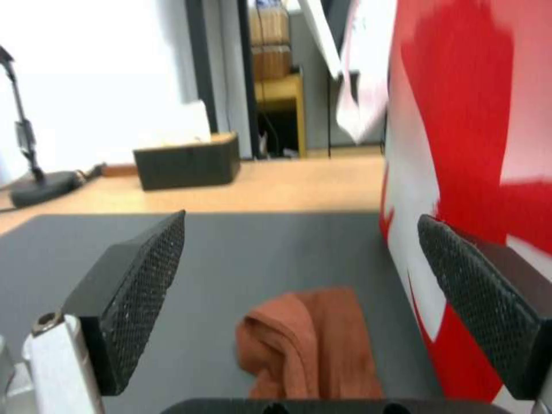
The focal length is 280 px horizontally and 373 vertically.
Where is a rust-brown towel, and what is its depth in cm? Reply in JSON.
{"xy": [303, 342], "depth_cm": 22.6}
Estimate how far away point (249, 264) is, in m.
0.418
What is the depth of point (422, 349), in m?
0.279
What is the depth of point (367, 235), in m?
0.444
